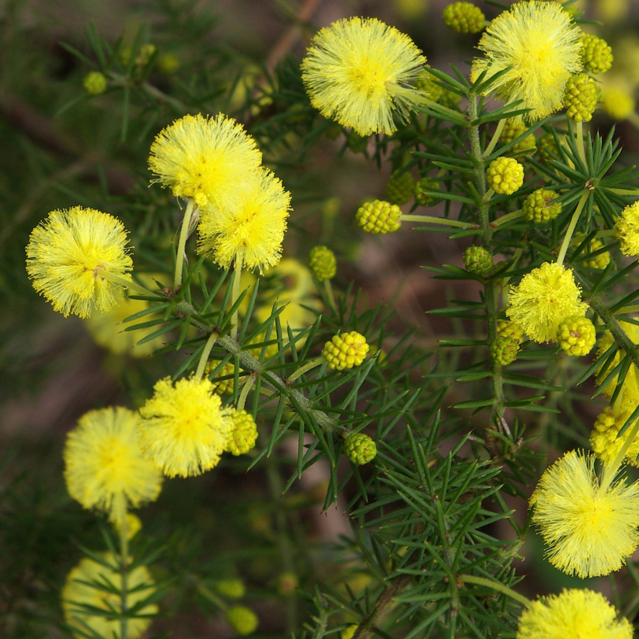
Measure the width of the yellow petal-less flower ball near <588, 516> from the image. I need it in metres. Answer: 0.012 m or so.
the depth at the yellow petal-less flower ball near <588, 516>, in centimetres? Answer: I'd say 11.0 cm.
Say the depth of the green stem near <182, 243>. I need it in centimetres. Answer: I'd estimate 10.8 cm.
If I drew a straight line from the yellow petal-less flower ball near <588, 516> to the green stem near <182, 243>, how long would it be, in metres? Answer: roughly 0.049 m
